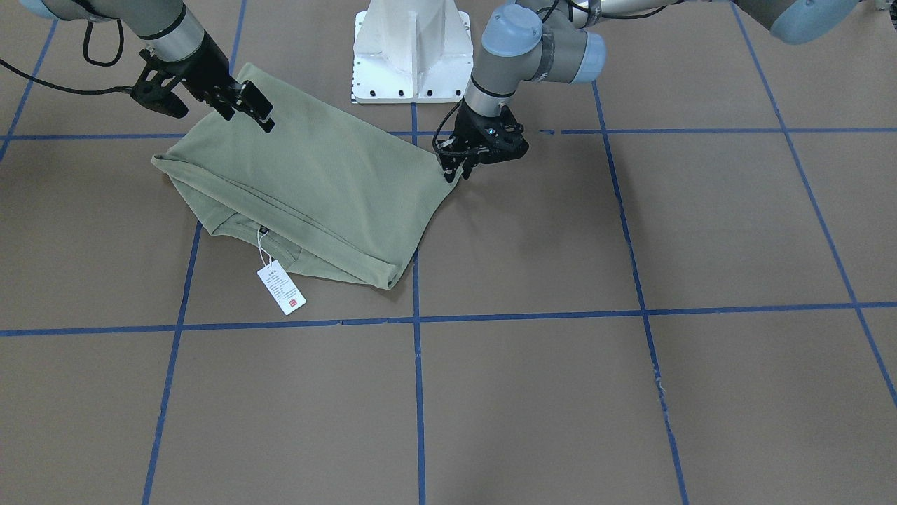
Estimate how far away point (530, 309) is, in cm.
85.3
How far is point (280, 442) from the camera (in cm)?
74.7
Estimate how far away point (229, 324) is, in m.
0.817
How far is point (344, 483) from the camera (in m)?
0.724
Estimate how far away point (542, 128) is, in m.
1.017
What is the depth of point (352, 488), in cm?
72.1
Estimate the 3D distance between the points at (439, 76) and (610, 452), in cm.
80.3
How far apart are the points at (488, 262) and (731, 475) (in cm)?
51.0
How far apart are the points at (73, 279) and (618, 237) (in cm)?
98.0
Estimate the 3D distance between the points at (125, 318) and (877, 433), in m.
1.255
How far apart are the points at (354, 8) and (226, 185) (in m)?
0.538
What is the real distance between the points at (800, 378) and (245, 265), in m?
0.977
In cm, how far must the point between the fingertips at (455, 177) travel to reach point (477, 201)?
6.3
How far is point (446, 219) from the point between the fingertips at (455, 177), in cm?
8.7
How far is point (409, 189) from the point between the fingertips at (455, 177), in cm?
9.4
